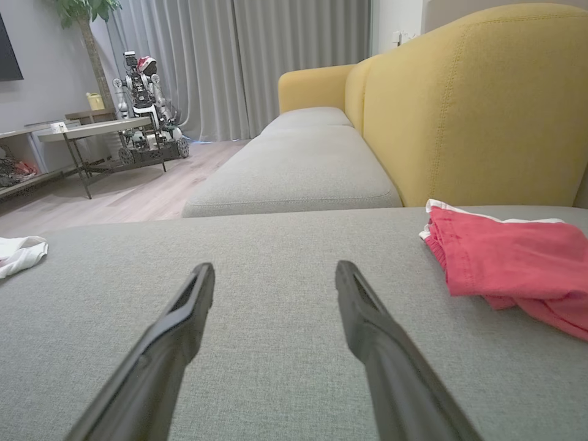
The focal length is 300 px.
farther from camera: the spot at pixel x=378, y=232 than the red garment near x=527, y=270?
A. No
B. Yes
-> B.
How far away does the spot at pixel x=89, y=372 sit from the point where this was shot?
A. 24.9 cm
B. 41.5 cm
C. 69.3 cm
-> A.
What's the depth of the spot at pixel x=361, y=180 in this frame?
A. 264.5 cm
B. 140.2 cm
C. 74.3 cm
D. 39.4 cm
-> C.
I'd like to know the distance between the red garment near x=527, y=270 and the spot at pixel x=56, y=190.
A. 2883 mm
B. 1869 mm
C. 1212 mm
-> A.
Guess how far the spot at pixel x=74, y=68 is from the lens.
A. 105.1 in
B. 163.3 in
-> A.
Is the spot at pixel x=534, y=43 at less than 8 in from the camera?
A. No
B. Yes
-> A.
